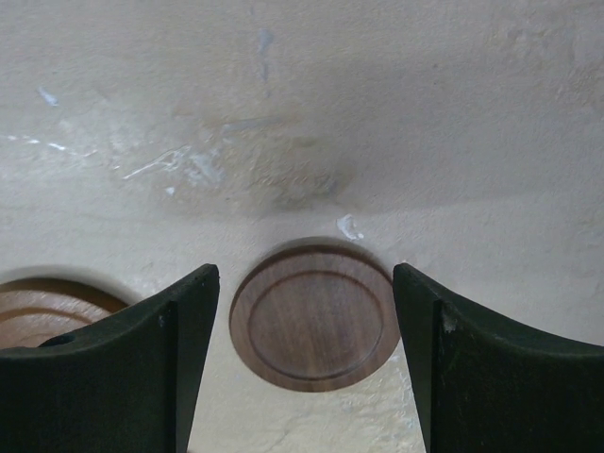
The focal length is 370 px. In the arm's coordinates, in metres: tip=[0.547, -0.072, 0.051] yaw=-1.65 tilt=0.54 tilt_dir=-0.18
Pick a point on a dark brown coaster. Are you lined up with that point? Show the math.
Dark brown coaster: pixel (315, 327)
Going straight down, the gripper lands at: (302, 242)
Gap right in the picture: about 0.007 m
Gap up in the picture: about -0.050 m
Picture right, in the arm's axes = (cos(yaw), sin(yaw)) = (cos(-1.65), sin(-1.65)) = (-0.079, -0.997)
Picture up, in the arm's axes = (-sin(yaw), cos(yaw)) = (0.997, -0.079)
Move = gap right * picture right + gap up * picture up = 0.007 * (-0.079, -0.997) + (-0.050) * (0.997, -0.079) = (-0.050, -0.003) m
Goal = tip + move = (0.547, -0.072) + (-0.050, -0.003) = (0.497, -0.075) m
Distance to move = sqrt((-0.050)^2 + (-0.003)^2) = 0.050 m
Lined up (within 0.02 m)? 0.050 >= 0.02, so no
